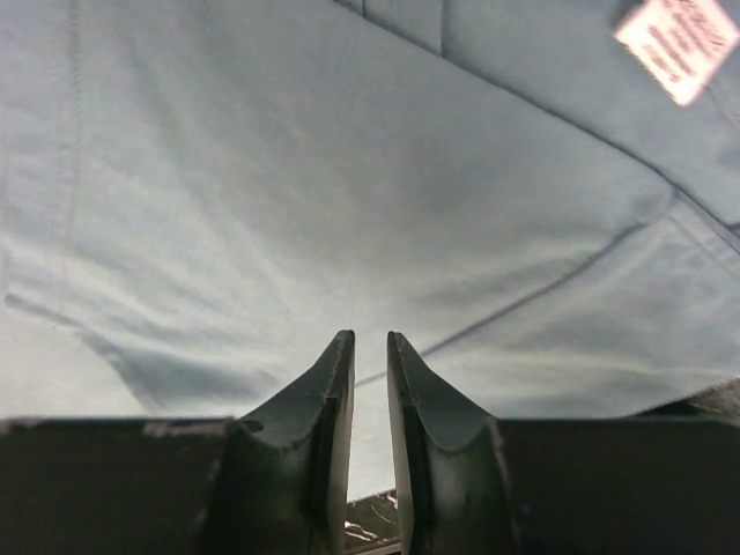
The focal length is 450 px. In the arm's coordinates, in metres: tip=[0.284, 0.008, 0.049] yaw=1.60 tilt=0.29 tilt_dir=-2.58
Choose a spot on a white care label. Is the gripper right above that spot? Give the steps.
White care label: pixel (682, 39)
Spot straight below the gripper: (383, 279)
Gap right in the image ~ 0.079 m
Gap up in the image ~ 0.085 m
Image right, in the arm's axes = (cos(yaw), sin(yaw)) = (cos(1.60), sin(1.60)) = (-0.029, 1.000)
Image up, in the arm's axes = (-sin(yaw), cos(yaw)) = (-1.000, -0.029)
Move = gap right * image right + gap up * image up = 0.079 * (-0.029, 1.000) + 0.085 * (-1.000, -0.029) = (-0.087, 0.077) m
Target = tip + move = (0.284, 0.008) + (-0.087, 0.077) = (0.197, 0.085) m
Distance to move = sqrt((-0.087)**2 + 0.077**2) = 0.116 m
Lined up (within 0.02 m)? 0.116 >= 0.02, so no
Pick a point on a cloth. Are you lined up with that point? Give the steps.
Cloth: pixel (243, 179)
Spot straight below the gripper: (383, 279)
Gap right in the image ~ -0.049 m
Gap up in the image ~ 0.039 m
Image right, in the arm's axes = (cos(yaw), sin(yaw)) = (cos(1.60), sin(1.60)) = (-0.029, 1.000)
Image up, in the arm's axes = (-sin(yaw), cos(yaw)) = (-1.000, -0.029)
Move = gap right * image right + gap up * image up = -0.049 * (-0.029, 1.000) + 0.039 * (-1.000, -0.029) = (-0.038, -0.050) m
Target = tip + move = (0.284, 0.008) + (-0.038, -0.050) = (0.246, -0.042) m
Distance to move = sqrt((-0.038)**2 + (-0.050)**2) = 0.063 m
Lined up (within 0.02 m)? 0.063 >= 0.02, so no
